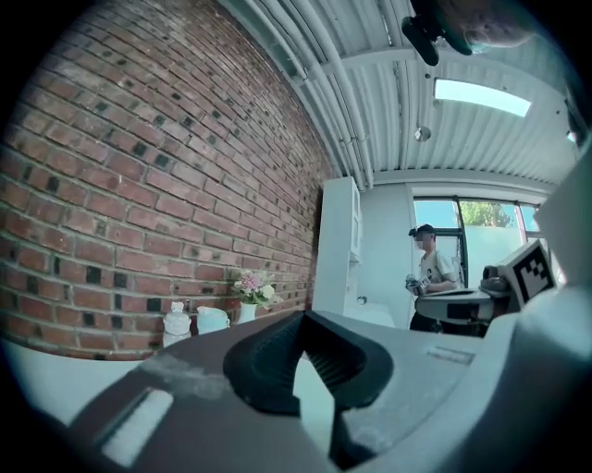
Depth check: is the surface at (223, 241) in front of the surface at (325, 151) from the camera's point of view? Reply YES or NO.
YES.
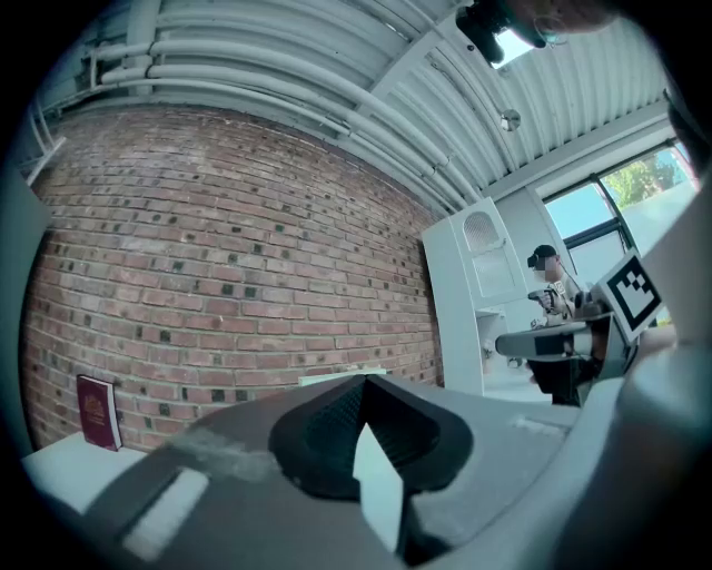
Depth check: is the surface at (220, 314) in front of the surface at (236, 234) from the camera's point of view? Reply YES or NO.
YES.
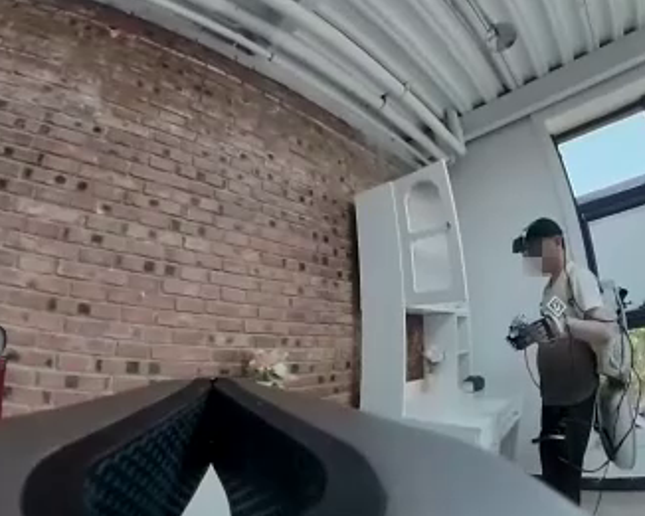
Depth check: is the surface at (355, 246) in front of the surface at (200, 317) from the camera's point of view? Reply YES or NO.
NO.
